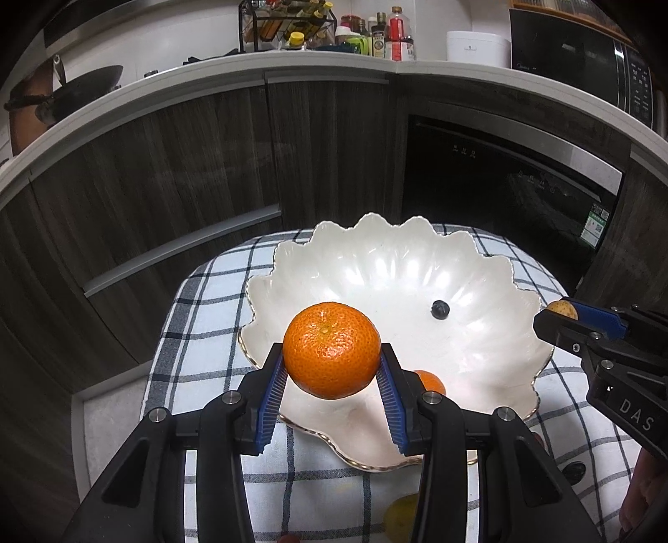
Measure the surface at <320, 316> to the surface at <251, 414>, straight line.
about 2.0 inches
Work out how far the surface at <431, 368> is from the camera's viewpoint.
about 8.9 inches
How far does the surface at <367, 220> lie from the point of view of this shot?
about 12.4 inches
